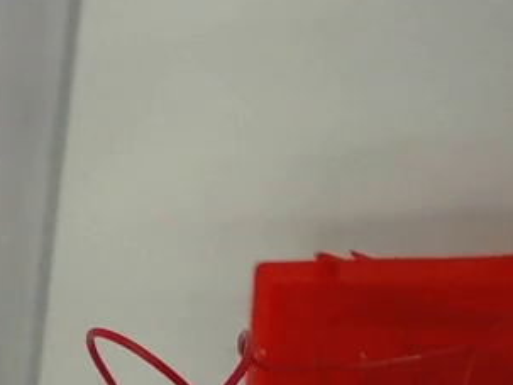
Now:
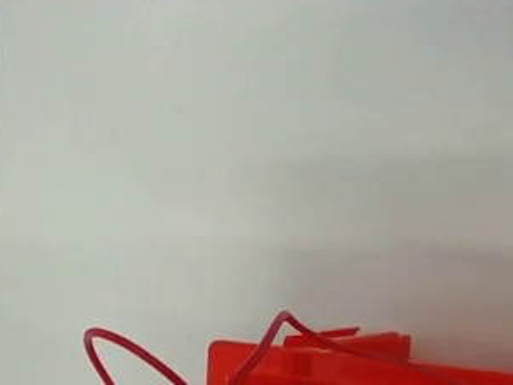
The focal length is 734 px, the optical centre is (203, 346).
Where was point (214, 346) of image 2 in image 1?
[259, 269]
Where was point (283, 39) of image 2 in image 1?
[317, 56]
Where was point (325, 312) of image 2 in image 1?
hidden
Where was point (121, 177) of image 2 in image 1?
[177, 173]
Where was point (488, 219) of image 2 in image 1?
[480, 186]
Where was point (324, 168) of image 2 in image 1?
[348, 155]
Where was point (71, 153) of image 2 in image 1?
[135, 156]
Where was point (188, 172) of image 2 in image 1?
[235, 165]
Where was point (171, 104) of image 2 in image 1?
[223, 111]
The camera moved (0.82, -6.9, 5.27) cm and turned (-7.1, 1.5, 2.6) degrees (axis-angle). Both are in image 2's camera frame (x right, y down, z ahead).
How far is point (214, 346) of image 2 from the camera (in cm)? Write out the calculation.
Same point in image 1: (259, 269)
Lens distortion: small
With the camera's turn undone = (259, 269) rotated by (7.1, -1.5, -2.6) degrees = (235, 173)
Disparity in y = 173 - 346 = -173 px
Pixels from centre = 173 - 346 = -173 px
Depth = (focal length * move down - pixels from centre * move ahead) / disparity = (734 * (-6.9) - (-173) * 5.27) / (-173) = (-5064.6 - (-911.71)) / (-173) = -4152.89 / (-173) = 24.0 cm
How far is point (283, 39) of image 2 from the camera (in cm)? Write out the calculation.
Same point in image 1: (317, 56)
Lens distortion: small
With the camera's turn undone = (317, 56) rotated by (7.1, -1.5, -2.6) degrees = (287, -59)
Disparity in y = -59 - 39 = -98 px
Pixels from centre = -59 - 346 = -405 px
Depth = (focal length * move down - pixels from centre * move ahead) / disparity = (734 * (-6.9) - (-405) * 5.27) / (-98) = (-5064.6 - (-2134.35)) / (-98) = -2930.25 / (-98) = 29.9 cm
